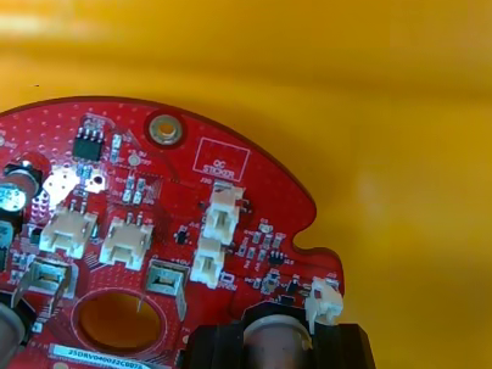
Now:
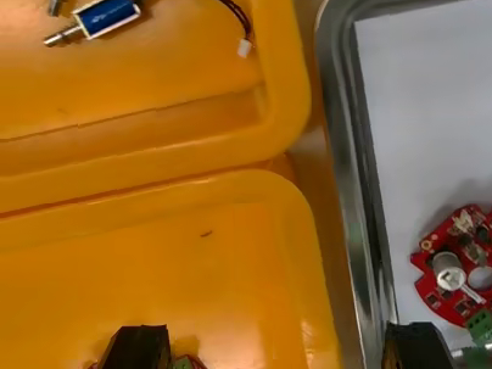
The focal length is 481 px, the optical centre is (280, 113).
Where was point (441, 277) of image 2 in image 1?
out of view
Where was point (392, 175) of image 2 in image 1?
out of view
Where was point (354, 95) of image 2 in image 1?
out of view
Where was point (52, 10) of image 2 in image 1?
out of view
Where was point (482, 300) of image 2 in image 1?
out of view
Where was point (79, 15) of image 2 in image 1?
out of view
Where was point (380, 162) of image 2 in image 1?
out of view
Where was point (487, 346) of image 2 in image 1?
out of view
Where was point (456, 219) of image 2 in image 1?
out of view
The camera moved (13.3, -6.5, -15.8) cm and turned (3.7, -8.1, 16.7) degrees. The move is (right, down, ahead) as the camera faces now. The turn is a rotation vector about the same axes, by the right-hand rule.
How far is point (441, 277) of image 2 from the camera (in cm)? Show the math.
Match in image 1: out of view, so can't triangulate
Estimated depth: about 26.2 cm
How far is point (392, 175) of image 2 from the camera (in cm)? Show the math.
Match in image 1: out of view, so can't triangulate
Estimated depth: about 26.9 cm
